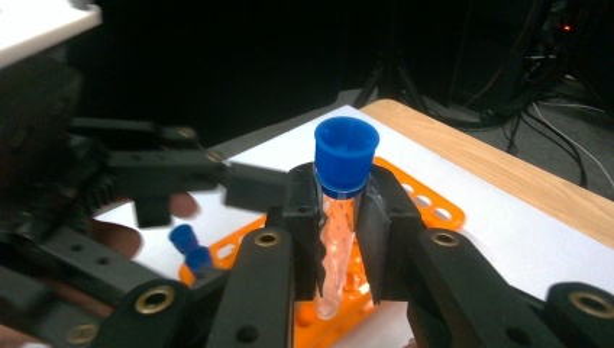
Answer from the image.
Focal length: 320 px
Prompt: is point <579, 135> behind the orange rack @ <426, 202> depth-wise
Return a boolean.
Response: true

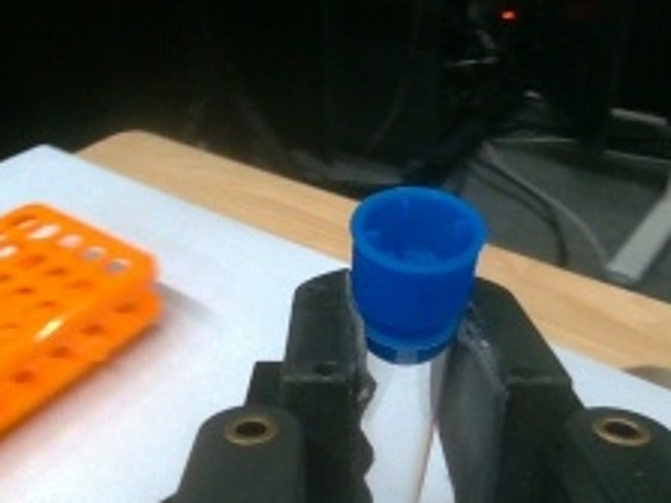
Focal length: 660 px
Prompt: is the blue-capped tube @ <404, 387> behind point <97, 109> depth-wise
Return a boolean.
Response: false

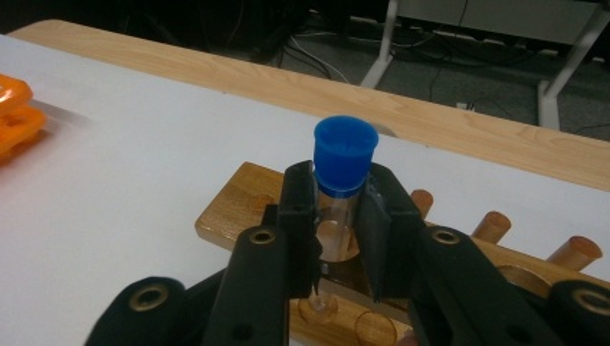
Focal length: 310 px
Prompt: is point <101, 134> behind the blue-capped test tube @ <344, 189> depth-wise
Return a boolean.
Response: true

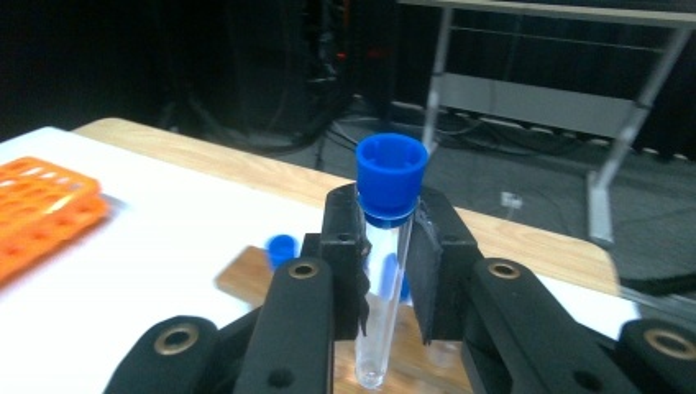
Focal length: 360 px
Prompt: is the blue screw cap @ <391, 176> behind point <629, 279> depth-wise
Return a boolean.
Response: false

